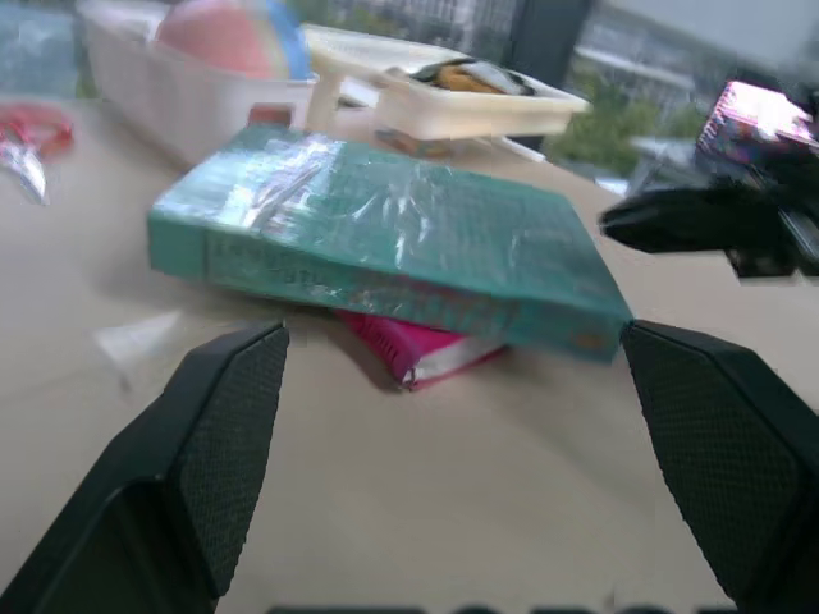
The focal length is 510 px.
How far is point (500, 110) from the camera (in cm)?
54.3
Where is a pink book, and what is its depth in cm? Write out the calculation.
Location: (422, 357)
Edges: (408, 387), (420, 326)
Size in the image = √((420 − 408)² + (387 − 326)²) = 62 px
Physical size ≈ 3.0 cm
Depth = focal length × physical size ÷ size in the image = 510 × 3.0 ÷ 62 = 24.7 cm
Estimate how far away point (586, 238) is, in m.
0.312
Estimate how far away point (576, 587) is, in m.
0.171
